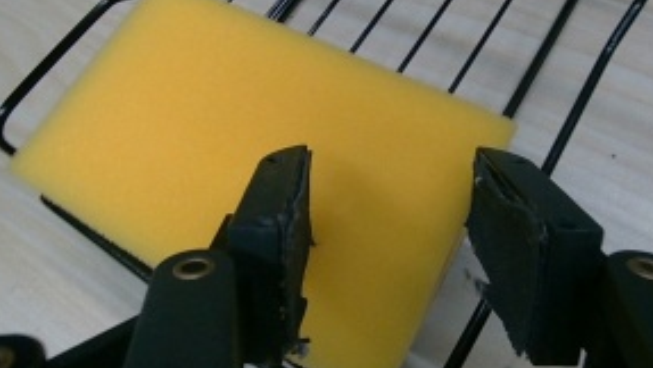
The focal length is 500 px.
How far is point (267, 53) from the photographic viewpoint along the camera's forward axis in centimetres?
14.2

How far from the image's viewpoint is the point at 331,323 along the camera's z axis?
114 millimetres

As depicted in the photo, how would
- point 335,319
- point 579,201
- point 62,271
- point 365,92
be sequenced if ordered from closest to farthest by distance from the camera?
point 335,319
point 365,92
point 579,201
point 62,271

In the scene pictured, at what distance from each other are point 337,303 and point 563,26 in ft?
0.494

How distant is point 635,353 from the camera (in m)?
0.055

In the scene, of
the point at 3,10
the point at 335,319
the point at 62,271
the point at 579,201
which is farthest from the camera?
the point at 3,10

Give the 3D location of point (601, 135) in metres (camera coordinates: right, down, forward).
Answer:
(0.100, -0.018, 0.174)

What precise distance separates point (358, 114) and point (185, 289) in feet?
0.264

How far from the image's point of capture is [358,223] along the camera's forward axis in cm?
11.9

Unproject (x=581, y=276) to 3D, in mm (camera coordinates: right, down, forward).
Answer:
(37, 13, 70)

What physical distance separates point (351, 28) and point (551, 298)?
6.34 inches

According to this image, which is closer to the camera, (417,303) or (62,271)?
(417,303)

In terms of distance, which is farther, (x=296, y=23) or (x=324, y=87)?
(x=296, y=23)

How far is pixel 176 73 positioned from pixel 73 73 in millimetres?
108

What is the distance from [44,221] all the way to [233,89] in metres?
0.113

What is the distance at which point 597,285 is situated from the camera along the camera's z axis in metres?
0.069

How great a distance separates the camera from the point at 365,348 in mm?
117

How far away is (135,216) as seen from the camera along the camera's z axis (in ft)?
0.410

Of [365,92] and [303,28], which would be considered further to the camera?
[303,28]

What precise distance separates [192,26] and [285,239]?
9.9 cm

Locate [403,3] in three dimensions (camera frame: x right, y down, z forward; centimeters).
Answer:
(3.3, -7.8, 20.8)

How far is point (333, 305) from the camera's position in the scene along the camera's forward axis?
112 millimetres

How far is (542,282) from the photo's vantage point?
0.233ft
